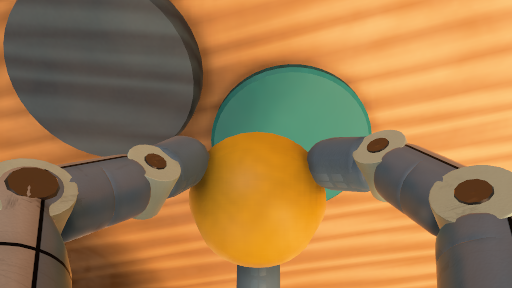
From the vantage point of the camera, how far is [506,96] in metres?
0.183

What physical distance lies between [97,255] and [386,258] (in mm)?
206

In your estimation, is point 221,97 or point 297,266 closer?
point 221,97

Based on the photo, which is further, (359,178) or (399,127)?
(399,127)

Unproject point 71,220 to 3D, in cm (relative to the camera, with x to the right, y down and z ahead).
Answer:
(-4.1, 1.7, 7.6)

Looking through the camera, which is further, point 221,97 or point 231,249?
point 221,97

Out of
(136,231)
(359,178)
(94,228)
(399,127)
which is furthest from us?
(136,231)

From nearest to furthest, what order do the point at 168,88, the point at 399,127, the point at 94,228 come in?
the point at 94,228 < the point at 168,88 < the point at 399,127

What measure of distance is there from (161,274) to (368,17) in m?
0.220

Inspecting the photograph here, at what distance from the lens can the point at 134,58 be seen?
162 millimetres

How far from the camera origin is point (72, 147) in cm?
20.7

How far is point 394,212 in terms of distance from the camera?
0.222 meters

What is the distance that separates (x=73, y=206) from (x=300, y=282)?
214 mm

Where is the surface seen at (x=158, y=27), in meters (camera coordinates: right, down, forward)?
(-0.044, -0.053, 0.156)

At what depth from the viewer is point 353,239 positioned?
23.3 cm

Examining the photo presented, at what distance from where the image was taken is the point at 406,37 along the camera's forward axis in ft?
0.560

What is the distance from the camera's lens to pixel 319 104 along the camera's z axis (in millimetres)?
180

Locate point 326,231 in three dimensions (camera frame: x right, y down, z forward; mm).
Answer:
(47, 59, 231)

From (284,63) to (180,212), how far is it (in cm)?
11.9

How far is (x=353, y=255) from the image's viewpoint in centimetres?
24.0

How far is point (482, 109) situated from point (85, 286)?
0.295m

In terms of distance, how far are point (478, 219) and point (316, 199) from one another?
0.191 feet

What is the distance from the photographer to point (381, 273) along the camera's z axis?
247 mm
